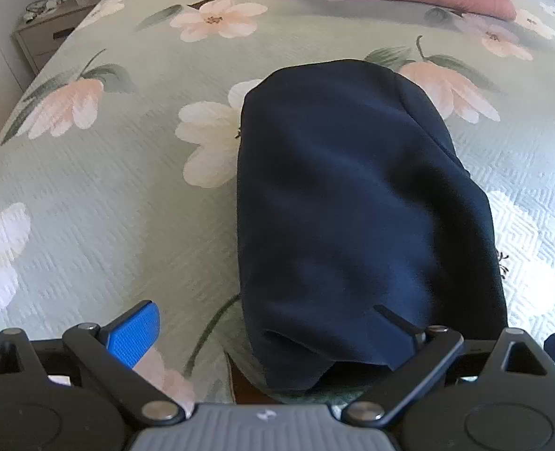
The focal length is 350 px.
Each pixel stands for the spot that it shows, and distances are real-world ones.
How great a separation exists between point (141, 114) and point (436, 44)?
21.61 inches

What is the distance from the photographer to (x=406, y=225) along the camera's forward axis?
295 mm

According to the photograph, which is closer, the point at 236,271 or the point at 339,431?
the point at 339,431

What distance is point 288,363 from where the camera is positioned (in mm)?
252

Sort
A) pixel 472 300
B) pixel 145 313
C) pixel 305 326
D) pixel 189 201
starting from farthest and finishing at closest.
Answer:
pixel 189 201, pixel 472 300, pixel 305 326, pixel 145 313

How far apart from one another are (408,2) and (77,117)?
2.464ft

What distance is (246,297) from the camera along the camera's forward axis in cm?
27.5

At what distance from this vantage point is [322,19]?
62.6cm

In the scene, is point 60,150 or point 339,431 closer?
point 339,431

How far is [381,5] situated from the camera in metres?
0.674

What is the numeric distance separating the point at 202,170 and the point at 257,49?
28.7 cm

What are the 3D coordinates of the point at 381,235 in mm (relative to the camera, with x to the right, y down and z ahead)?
(83, 8, 278)

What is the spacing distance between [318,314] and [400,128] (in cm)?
22.5

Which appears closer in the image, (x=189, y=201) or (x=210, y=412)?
(x=210, y=412)

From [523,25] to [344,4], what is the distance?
52.8 centimetres

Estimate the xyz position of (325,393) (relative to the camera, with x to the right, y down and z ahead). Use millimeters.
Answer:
(40, 138, 270)

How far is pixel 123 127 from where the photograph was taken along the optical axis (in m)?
0.451

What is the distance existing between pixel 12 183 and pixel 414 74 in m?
0.637

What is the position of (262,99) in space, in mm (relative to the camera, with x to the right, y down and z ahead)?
(-16, -141, 381)

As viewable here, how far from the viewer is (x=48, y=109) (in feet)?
1.611

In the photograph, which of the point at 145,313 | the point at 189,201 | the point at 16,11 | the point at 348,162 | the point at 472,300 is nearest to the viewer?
the point at 145,313

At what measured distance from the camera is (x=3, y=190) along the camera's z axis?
0.398m

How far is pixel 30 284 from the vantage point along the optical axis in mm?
320
